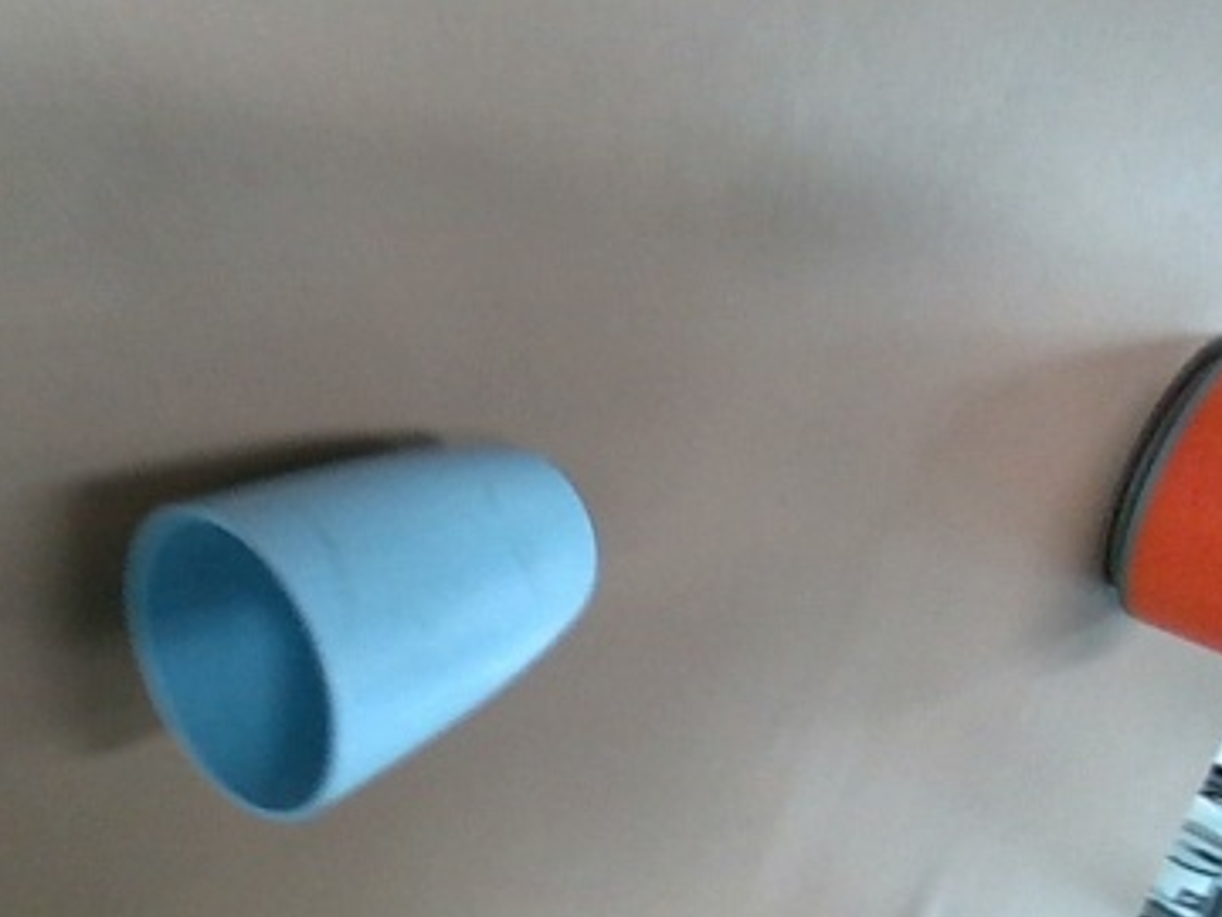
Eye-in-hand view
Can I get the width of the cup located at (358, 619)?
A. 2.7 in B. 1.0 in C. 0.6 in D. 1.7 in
A
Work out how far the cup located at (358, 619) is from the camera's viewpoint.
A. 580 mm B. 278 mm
B
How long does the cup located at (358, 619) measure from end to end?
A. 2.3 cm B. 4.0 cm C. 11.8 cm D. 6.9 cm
C
